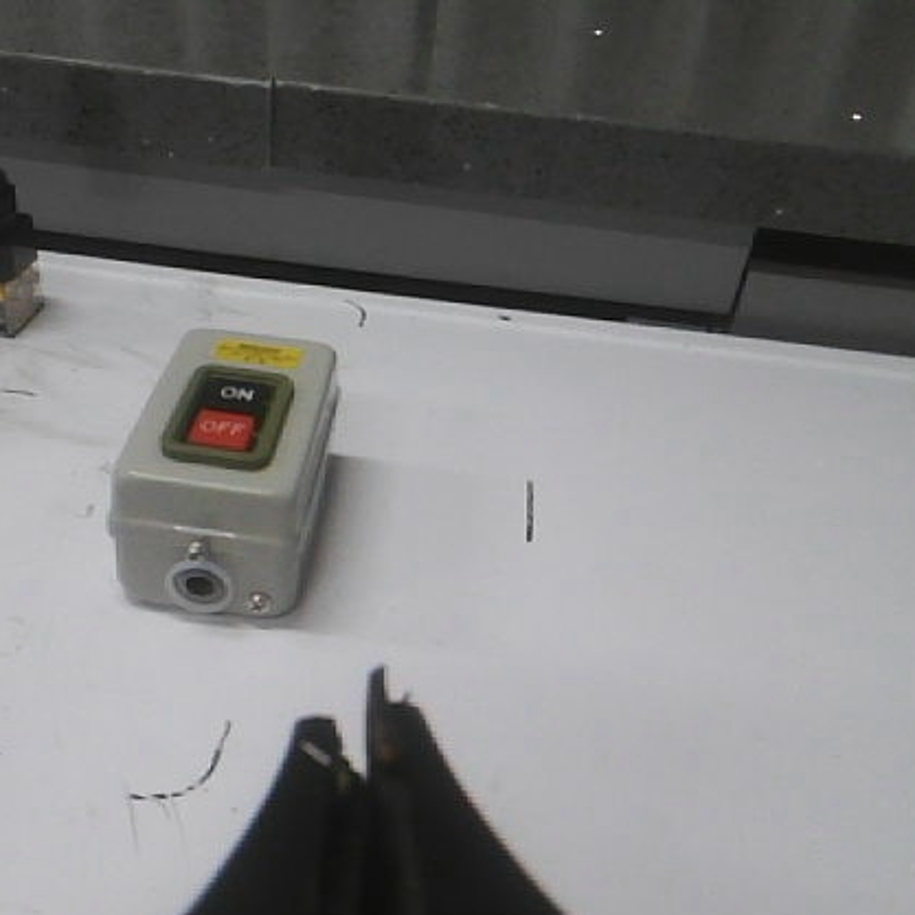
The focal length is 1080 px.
How far is the fingertip position from the grey switch box at [220, 470]? In centimeters, please. Answer in JSON. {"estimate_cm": 20.6}
